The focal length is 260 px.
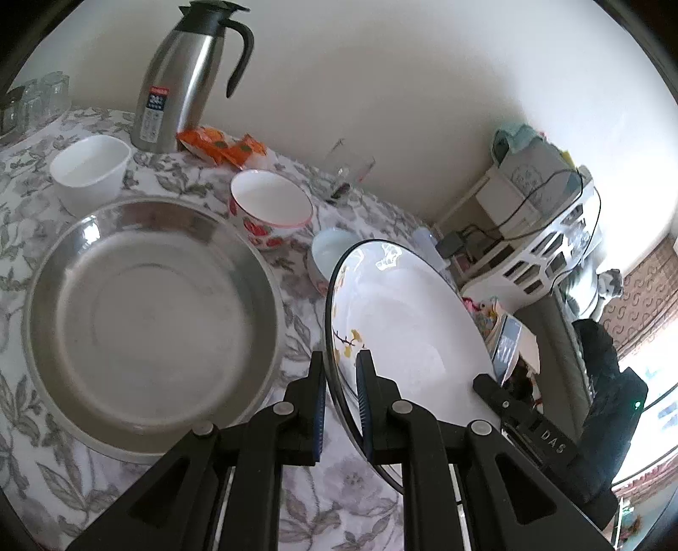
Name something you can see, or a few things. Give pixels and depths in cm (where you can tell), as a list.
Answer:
- wide steel basin (143, 321): 17.5 cm
- strawberry-patterned bowl (271, 208): 29.8 cm
- white bowl (88, 169)
- steel thermos jug (186, 76)
- pale bowl (331, 250): 35.6 cm

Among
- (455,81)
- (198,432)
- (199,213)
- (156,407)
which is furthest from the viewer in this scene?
(455,81)

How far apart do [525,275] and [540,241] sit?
0.648 feet

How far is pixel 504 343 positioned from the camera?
16.31 inches

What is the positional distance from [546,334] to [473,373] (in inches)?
28.62

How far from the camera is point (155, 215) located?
20.4 centimetres

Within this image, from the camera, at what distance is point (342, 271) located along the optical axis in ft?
0.497

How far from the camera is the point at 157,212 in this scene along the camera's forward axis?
204mm

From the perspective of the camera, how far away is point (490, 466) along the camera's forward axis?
49 mm

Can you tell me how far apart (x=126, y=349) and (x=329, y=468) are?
0.218m

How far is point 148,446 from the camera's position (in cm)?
10.8

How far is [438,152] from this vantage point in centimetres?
57.7

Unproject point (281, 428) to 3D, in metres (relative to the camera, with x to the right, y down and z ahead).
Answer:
(-0.017, 0.041, 0.070)

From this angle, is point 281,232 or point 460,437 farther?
point 281,232

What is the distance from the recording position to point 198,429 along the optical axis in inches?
2.47

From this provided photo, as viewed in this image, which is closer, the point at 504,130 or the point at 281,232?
the point at 281,232

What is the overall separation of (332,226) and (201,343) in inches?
12.10

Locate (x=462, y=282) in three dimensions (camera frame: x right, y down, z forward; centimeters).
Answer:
(33.3, -2.3, 63.9)
